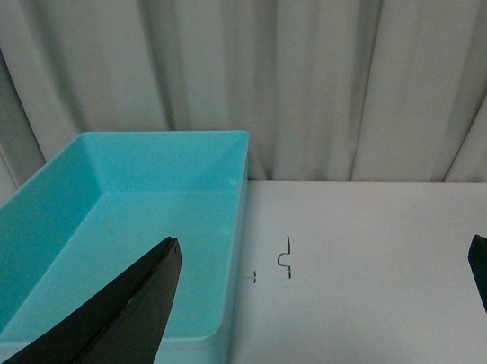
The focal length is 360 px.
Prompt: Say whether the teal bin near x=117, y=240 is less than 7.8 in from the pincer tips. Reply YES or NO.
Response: NO

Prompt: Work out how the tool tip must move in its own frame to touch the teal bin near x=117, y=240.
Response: left by 9.0 in, down by 9.8 in, forward by 10.8 in

